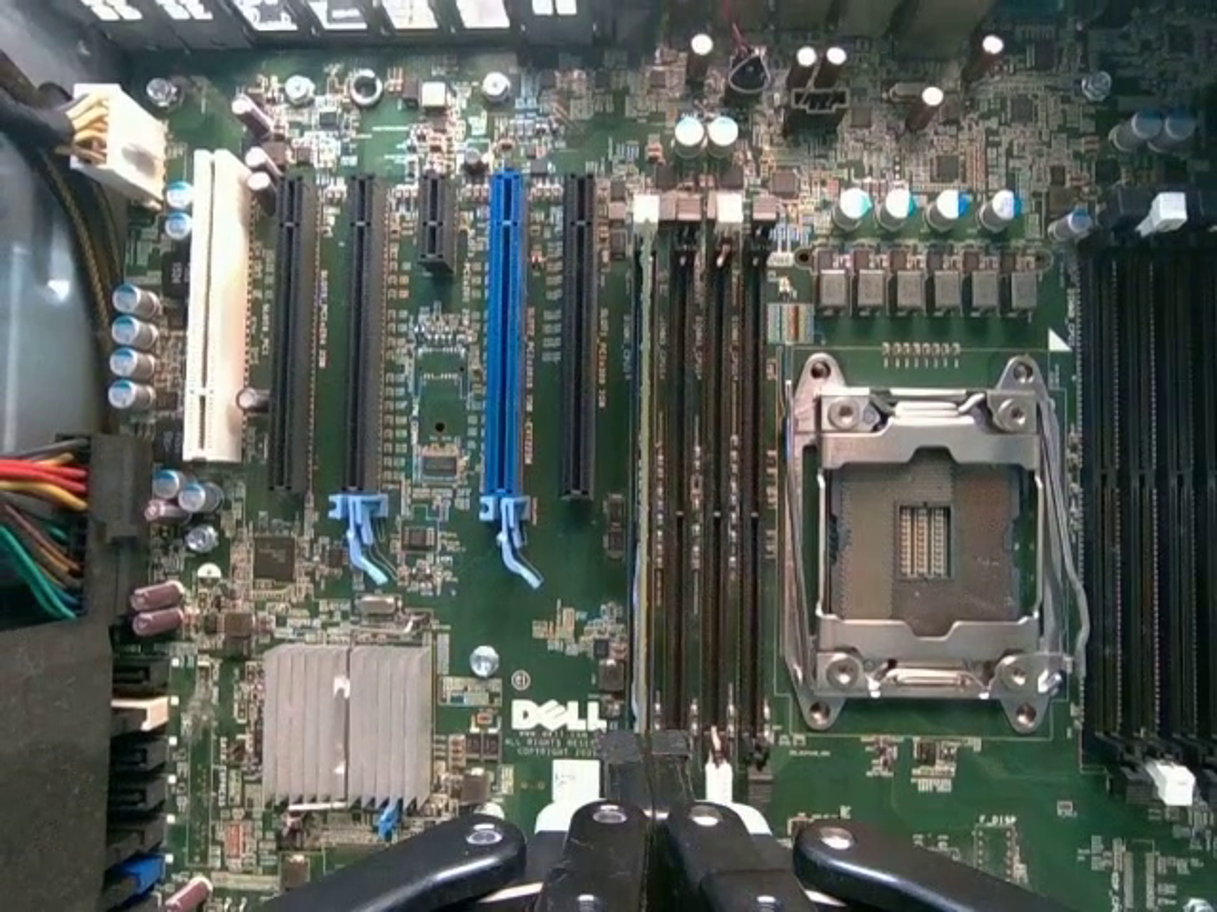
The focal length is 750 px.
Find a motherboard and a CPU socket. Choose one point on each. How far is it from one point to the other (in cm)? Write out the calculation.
Motherboard: at (580, 398), depth ~ 20.7 cm
CPU socket: at (919, 542), depth ~ 20.4 cm
Difference in the image plane ~ 10.1 cm
Depth difference = 20.7 - 20.4 = 0.3 cm
Distance = sqrt(difference in the image plane**2 + depth difference**2) = sqrt(10.1**2 + 0.3**2) = 10.1 cm
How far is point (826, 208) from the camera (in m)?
0.212
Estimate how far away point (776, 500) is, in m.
0.207
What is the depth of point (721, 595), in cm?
20.5
